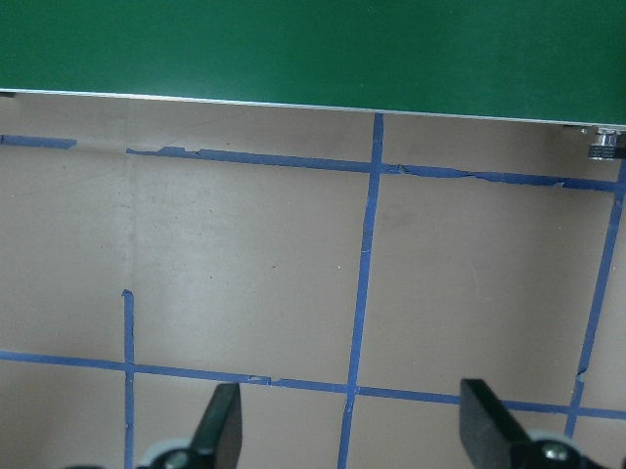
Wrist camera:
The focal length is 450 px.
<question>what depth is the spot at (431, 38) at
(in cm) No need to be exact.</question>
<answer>35 cm.</answer>
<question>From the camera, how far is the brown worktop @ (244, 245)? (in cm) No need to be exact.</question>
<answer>47 cm or so.</answer>
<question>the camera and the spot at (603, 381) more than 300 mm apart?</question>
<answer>yes</answer>
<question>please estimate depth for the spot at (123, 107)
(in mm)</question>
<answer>It's roughly 449 mm from the lens.</answer>
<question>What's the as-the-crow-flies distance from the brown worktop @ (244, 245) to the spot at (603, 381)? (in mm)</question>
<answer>About 403 mm apart.</answer>
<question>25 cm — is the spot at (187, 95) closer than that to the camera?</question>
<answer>no</answer>
